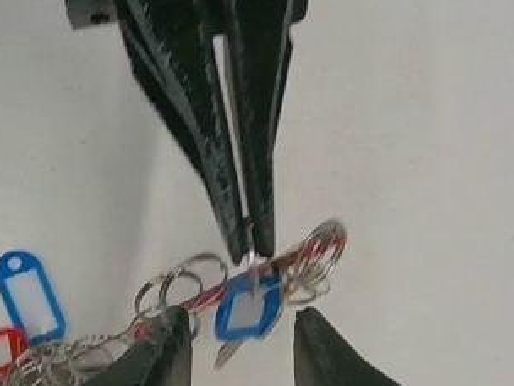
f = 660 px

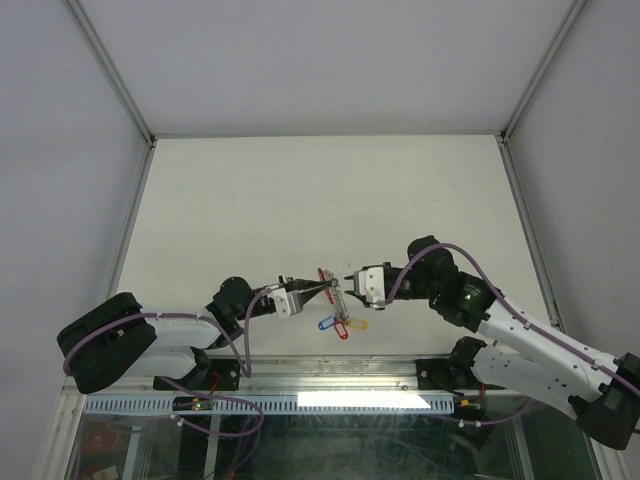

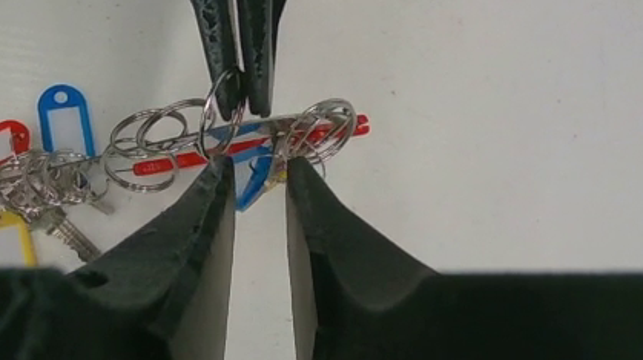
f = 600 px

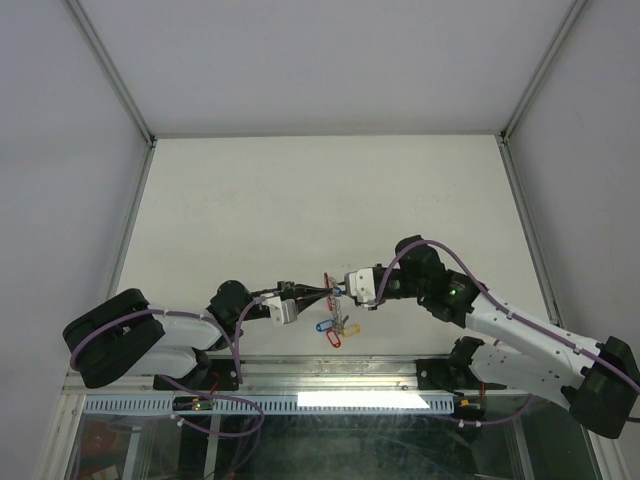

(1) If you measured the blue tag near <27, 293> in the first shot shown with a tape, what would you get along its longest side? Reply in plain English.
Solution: The true length of the blue tag near <27, 293> in the first shot shown, not its pixel size, is 1.8 inches.
